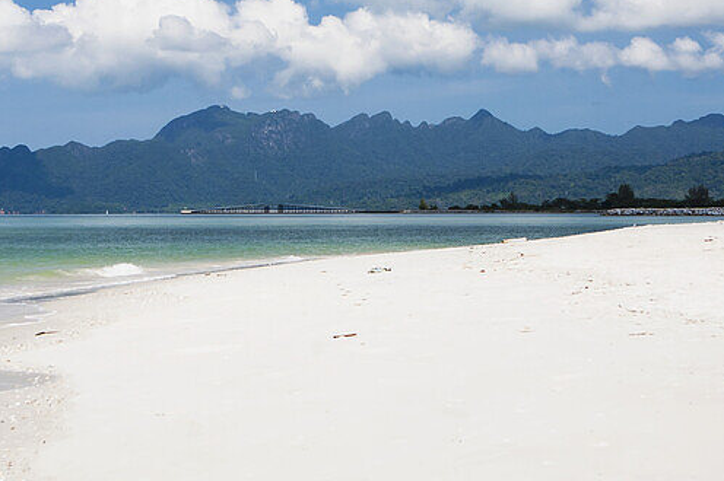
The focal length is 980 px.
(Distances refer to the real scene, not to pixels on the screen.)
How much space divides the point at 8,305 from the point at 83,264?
65.5 ft

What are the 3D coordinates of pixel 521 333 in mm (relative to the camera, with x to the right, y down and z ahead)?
(2301, 1324, 14199)

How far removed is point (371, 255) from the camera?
4332 cm

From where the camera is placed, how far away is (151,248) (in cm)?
6569

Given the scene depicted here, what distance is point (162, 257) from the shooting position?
5314 centimetres

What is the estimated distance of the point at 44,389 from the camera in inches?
511

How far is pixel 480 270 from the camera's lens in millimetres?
26255

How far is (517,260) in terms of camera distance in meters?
29.9

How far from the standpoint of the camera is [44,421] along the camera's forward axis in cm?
1090

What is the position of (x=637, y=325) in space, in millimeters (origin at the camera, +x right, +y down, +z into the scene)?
(4017, 1235, 14391)

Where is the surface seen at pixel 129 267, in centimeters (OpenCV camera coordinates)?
(-1005, 113, 4220)

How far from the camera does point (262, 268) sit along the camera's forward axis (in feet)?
119

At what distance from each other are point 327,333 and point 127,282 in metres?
20.9

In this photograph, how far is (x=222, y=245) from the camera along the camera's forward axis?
223ft
